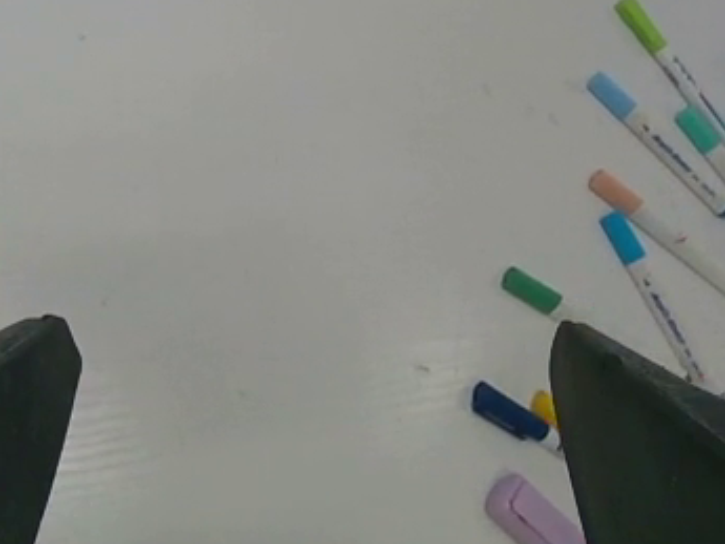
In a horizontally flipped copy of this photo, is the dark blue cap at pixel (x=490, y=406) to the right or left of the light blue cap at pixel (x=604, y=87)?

right

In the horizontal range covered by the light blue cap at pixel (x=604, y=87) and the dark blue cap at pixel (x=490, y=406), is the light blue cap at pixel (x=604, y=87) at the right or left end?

right

